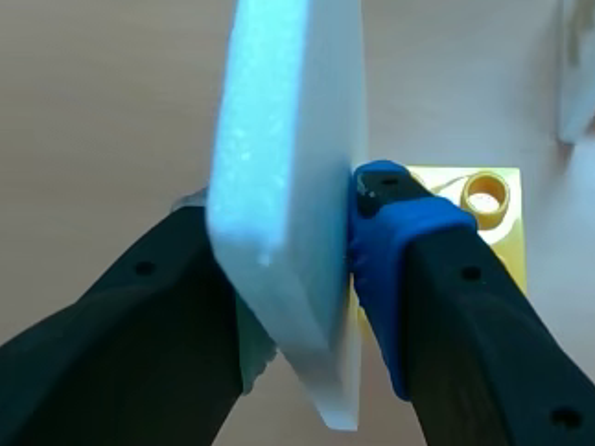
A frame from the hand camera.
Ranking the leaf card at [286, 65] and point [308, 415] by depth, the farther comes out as point [308, 415].
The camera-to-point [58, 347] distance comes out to 3.1 in.
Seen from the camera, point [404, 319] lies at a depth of 4.3 in.
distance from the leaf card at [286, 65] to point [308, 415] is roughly 5.6 in
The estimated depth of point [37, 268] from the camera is 8.8 in.
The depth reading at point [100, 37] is 9.9 in.
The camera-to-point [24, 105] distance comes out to 9.7 in.
